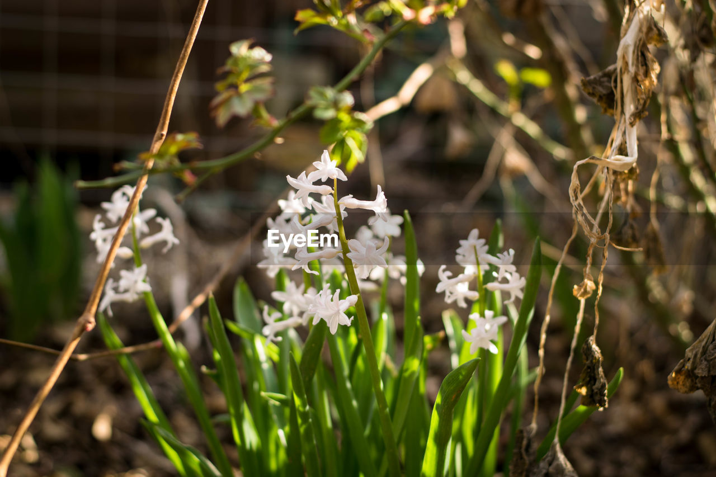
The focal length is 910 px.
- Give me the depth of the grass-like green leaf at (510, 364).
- Approximately 57.4 centimeters.
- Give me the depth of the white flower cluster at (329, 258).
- Approximately 48.8 centimeters.
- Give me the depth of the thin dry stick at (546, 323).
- Approximately 54.5 centimeters.
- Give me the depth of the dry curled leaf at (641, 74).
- Approximately 52.5 centimeters.
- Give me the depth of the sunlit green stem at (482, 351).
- Approximately 60.8 centimeters.
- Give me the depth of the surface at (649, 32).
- Approximately 52.7 centimeters.
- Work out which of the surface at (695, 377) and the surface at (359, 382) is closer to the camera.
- The surface at (695, 377).
